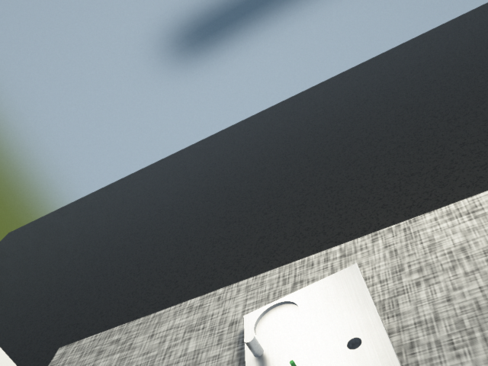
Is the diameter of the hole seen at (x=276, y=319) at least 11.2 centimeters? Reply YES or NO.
NO
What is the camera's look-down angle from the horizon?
Around 20 degrees
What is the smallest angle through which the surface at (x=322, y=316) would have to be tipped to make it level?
Around 0 degrees
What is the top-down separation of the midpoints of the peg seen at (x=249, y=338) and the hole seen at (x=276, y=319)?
Around 4.4 centimeters
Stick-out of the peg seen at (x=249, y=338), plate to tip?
Around 2.0 centimeters
